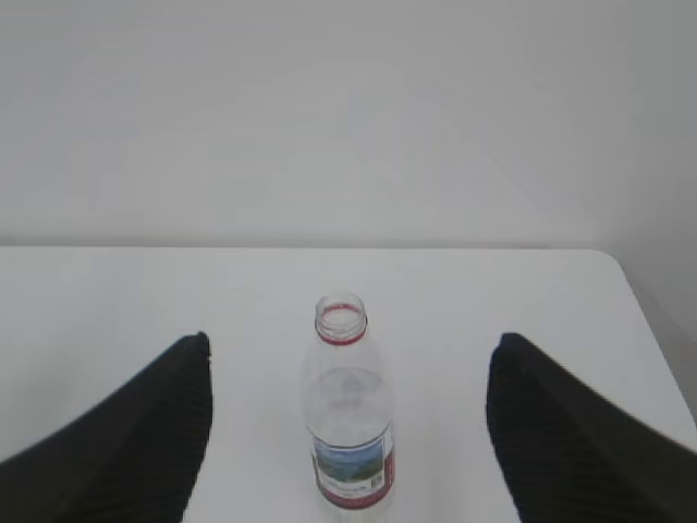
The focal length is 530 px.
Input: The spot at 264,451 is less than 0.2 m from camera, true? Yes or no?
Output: No.
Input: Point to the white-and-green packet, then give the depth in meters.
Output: I don't see the white-and-green packet anywhere in the frame.
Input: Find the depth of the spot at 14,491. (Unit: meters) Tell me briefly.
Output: Maybe 0.066 m.
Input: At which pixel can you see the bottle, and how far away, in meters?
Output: 349,437, 0.338 m
